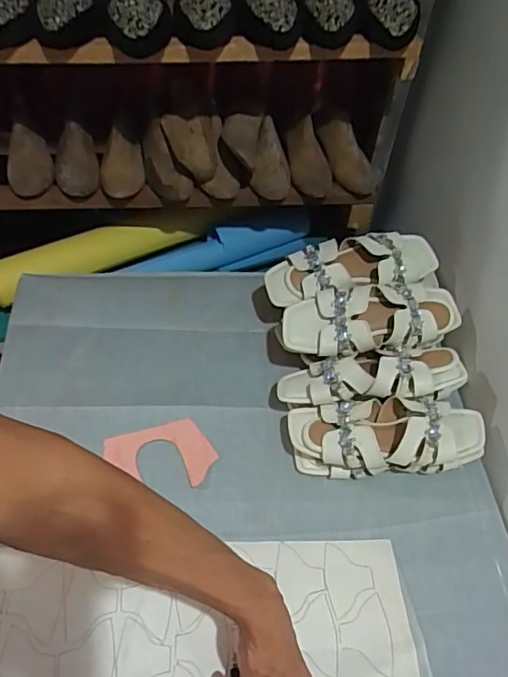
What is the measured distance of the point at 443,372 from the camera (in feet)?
2.31

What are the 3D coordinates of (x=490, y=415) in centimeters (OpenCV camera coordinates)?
(33.6, 11.1, 72.7)

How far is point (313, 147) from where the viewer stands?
39.50 inches

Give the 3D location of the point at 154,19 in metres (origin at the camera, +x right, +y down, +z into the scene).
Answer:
(-0.132, -0.418, 0.783)

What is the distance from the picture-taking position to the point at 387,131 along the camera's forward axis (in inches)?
40.70

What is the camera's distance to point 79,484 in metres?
0.30

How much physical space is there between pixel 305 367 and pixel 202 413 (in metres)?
0.17

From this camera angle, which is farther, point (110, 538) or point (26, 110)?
point (26, 110)

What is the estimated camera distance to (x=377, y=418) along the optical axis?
0.69 metres

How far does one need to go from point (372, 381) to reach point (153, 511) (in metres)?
0.42

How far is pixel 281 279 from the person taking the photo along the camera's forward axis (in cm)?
80.9

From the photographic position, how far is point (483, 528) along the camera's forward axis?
2.113 feet

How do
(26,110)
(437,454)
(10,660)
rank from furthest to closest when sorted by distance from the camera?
1. (26,110)
2. (437,454)
3. (10,660)

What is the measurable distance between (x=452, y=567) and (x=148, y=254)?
829 mm

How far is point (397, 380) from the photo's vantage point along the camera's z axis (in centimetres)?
69.6

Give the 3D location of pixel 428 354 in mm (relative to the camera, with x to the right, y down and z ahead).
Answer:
(246, 25, 737)

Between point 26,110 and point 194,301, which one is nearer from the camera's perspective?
point 194,301

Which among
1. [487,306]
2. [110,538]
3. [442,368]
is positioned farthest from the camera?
[487,306]

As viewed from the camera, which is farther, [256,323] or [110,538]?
[256,323]

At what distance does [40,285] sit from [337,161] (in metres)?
0.58

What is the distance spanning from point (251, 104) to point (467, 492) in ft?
2.75

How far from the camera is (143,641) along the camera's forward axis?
0.55m
